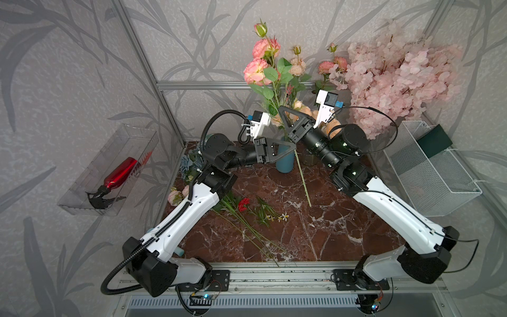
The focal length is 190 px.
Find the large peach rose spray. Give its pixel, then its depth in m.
(297, 105), 0.562 m
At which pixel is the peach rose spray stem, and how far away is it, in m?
(297, 67), 0.807 m
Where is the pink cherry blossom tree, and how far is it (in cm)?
(388, 77), 74.1 cm
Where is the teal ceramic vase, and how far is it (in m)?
(285, 164), 0.991 m
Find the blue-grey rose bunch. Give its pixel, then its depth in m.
(193, 160), 1.039 m
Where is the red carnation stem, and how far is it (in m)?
(243, 203), 0.912 m
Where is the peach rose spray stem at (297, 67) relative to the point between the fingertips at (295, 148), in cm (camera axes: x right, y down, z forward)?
5.2, -35.2, 28.6
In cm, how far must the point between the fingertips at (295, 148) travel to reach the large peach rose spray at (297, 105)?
13.3
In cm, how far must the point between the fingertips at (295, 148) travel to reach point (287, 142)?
2.8
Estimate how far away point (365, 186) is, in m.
0.45
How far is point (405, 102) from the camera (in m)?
0.75
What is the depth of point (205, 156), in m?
0.46
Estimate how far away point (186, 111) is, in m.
1.10
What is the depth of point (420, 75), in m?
0.58
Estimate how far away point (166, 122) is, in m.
1.09
